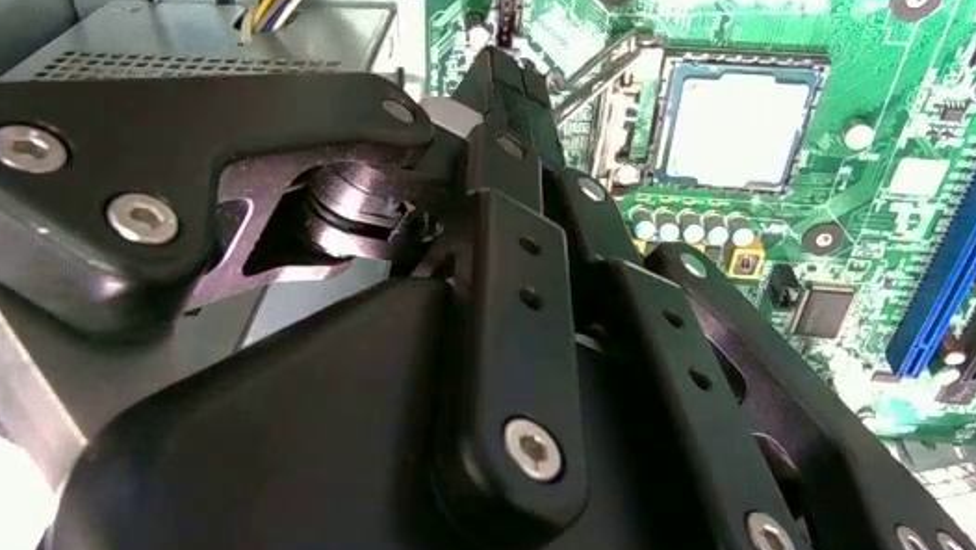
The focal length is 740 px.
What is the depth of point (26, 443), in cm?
7.1
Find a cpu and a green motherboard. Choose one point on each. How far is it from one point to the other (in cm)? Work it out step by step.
Cpu: at (737, 125), depth ≈ 20.3 cm
Green motherboard: at (891, 6), depth ≈ 18.5 cm
Offset in the image plane ≈ 4.3 cm
Depth offset = 20.3 − 18.5 = 1.8 cm
Distance = √(offset in the image plane² + depth offset²) = √(4.3² + 1.8²) = 4.7 cm
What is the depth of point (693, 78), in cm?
19.7
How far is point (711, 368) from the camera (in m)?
0.10
